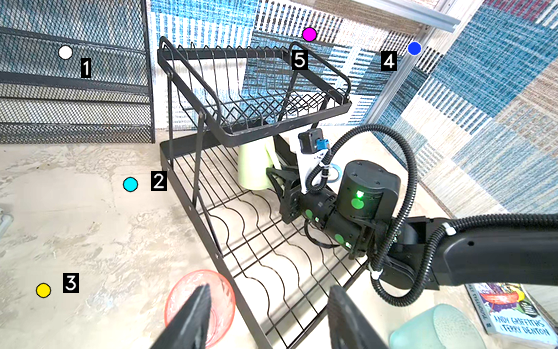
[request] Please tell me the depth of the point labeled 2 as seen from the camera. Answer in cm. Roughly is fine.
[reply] 45
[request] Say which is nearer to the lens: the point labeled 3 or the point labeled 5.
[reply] point labeled 3
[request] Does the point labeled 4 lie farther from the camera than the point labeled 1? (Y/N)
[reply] Y.
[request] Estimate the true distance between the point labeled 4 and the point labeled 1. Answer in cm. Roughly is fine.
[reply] 93
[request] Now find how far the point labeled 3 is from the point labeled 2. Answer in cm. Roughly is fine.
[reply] 20
